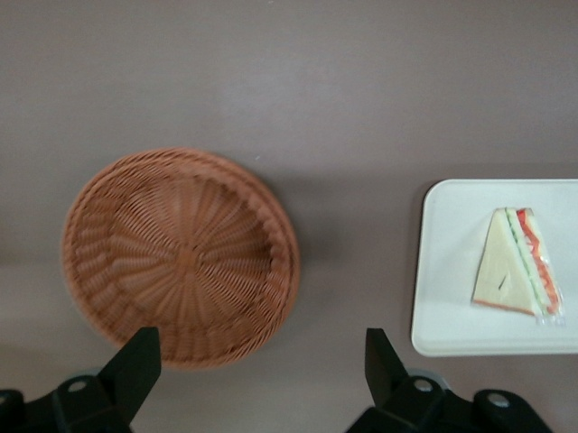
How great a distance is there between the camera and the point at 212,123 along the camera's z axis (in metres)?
0.445

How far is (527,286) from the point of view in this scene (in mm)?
466

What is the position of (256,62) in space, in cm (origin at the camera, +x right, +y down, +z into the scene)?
(-4.2, -19.5, 42.9)

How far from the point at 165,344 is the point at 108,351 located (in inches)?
4.43

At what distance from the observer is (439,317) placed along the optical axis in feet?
1.692

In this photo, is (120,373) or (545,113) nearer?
(120,373)

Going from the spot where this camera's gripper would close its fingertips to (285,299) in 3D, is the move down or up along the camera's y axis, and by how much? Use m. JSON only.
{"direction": "down", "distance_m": 0.046}

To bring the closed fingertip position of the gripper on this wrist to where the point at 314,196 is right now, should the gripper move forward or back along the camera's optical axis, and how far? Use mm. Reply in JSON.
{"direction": "forward", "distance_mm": 307}

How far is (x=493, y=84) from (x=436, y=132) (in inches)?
3.52

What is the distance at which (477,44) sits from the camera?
16.87 inches

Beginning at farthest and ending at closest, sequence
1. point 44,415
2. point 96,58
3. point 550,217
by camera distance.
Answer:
point 550,217
point 96,58
point 44,415

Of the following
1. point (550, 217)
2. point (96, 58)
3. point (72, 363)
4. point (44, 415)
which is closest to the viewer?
point (44, 415)

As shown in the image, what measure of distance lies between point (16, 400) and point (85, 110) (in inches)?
16.80

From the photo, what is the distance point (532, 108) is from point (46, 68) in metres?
0.612

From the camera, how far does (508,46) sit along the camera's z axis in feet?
1.410

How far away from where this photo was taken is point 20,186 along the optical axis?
46.2cm

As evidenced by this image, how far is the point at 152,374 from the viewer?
0.141 m

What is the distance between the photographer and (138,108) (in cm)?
44.0

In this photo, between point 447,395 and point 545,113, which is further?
point 545,113

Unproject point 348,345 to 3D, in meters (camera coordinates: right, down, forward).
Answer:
(0.086, 0.187, 0.528)

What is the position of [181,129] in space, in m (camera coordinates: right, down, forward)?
(-0.141, -0.117, 0.446)

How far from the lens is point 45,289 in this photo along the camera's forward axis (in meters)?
0.498

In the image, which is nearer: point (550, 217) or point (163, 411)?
point (550, 217)

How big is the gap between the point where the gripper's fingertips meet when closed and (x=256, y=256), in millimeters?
313

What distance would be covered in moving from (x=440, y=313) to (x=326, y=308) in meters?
0.168

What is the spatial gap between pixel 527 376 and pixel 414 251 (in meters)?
0.289

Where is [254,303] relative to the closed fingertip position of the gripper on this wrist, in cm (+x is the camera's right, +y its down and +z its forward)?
(-4.0, 6.2, 32.4)
